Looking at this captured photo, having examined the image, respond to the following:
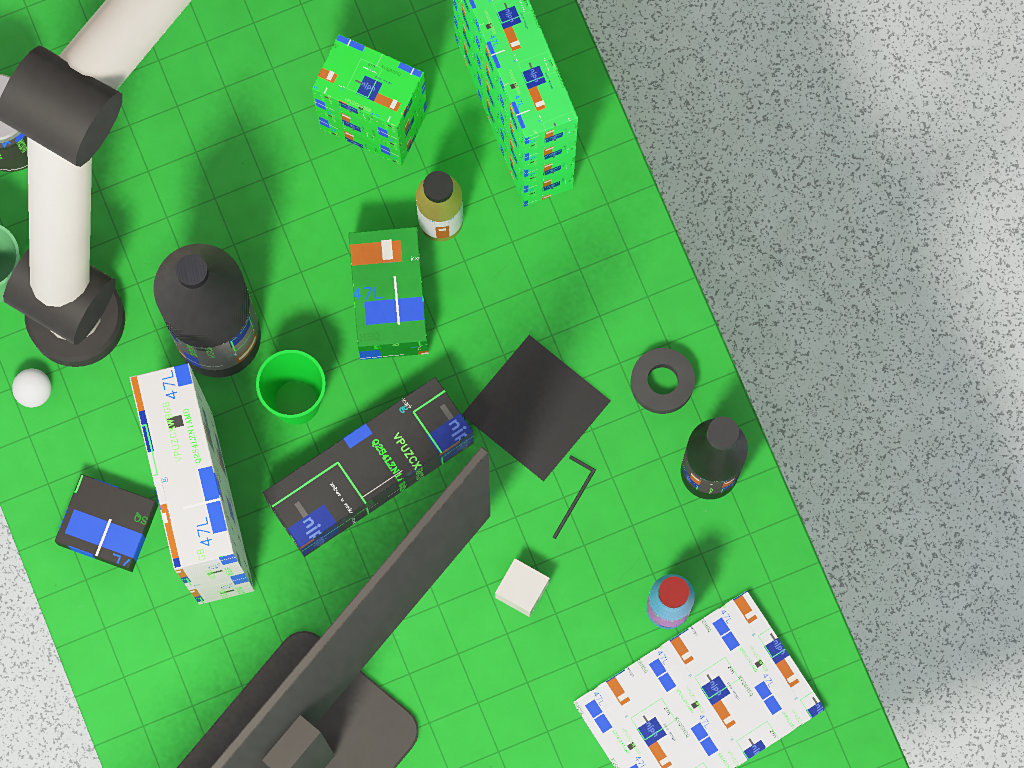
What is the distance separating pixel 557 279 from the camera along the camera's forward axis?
3.57 metres

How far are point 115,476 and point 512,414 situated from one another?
41.3 cm

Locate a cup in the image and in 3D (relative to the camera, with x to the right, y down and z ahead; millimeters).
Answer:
(291, 386), at (-228, 3, 3546)

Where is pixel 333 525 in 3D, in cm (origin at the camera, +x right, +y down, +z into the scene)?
(-17.9, 14.2, 345.2)

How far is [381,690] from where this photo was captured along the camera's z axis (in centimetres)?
348.1

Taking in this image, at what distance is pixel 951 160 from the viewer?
14.044 ft

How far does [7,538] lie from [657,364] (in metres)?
1.03

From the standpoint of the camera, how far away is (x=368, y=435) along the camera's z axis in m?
3.47

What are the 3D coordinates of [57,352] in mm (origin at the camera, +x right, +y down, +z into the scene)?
(-466, -32, 3521)

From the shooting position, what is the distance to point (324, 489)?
3.46 metres

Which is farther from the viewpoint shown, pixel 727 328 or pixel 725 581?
pixel 727 328

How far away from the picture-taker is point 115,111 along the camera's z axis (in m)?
3.06

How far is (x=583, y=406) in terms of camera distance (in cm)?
354.4

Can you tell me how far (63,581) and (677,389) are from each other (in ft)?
2.16

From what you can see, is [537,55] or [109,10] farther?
[537,55]

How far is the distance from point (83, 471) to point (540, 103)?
62.9 centimetres

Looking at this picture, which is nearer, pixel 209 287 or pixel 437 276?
pixel 209 287

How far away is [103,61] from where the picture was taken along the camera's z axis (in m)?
3.05
